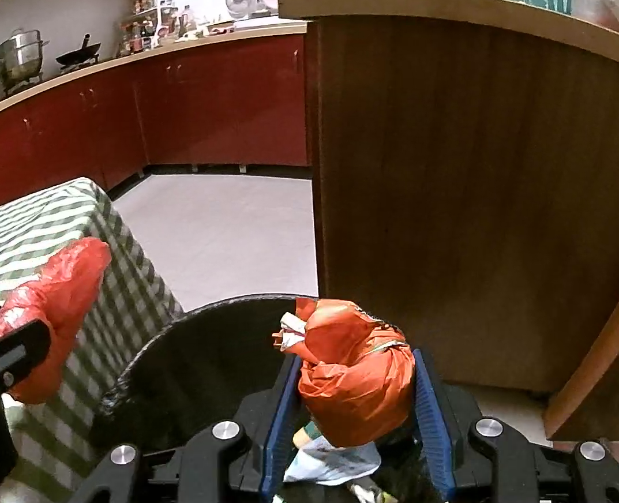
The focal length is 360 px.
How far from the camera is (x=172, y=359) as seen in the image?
0.821 feet

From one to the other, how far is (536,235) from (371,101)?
30.3 centimetres

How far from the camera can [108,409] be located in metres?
0.19

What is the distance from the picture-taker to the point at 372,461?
196mm

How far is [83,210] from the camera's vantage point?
0.31 meters

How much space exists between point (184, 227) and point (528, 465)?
1562mm

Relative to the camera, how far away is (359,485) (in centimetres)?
20.1

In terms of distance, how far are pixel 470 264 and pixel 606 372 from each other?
334mm

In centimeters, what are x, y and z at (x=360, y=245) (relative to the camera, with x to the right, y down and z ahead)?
(8.0, -1.0, 55.9)

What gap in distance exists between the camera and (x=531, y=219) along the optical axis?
0.43 m

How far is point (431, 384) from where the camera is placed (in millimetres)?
91

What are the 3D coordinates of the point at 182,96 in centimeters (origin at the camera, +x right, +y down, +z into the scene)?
(-68.9, -82.0, 166.9)

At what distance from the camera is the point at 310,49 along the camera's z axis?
1.390 feet

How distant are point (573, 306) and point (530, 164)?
0.28 meters

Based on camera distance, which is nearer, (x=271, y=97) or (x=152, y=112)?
(x=271, y=97)

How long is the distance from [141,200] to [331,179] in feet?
5.20

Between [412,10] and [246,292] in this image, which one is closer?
[412,10]

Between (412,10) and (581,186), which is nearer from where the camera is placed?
(412,10)

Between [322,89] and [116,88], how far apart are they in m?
1.71

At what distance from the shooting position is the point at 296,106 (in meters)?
1.55

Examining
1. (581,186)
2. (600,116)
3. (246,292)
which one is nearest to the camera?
(600,116)

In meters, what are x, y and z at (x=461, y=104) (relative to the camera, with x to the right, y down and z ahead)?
(0.182, -0.187, 0.386)

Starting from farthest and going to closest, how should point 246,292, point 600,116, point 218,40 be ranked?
point 218,40 > point 246,292 > point 600,116
